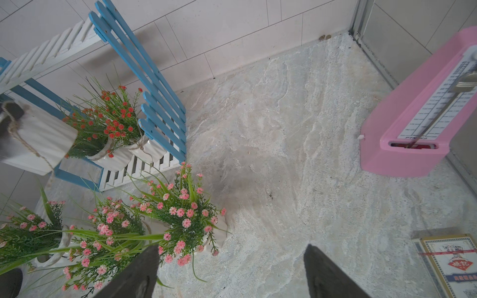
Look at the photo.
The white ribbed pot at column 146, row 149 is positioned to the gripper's left.
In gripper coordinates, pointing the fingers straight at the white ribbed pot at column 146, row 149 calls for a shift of 21.9 centimeters left and 8.6 centimeters down.
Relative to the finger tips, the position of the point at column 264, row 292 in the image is lower.
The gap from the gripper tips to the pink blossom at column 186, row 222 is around 14.2 centimeters.
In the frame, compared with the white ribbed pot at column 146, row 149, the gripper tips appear lower.
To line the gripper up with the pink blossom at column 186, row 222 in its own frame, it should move 6.1 centimeters left and 8.3 centimeters down.
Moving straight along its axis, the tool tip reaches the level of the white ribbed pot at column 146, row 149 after 32.4 centimeters.
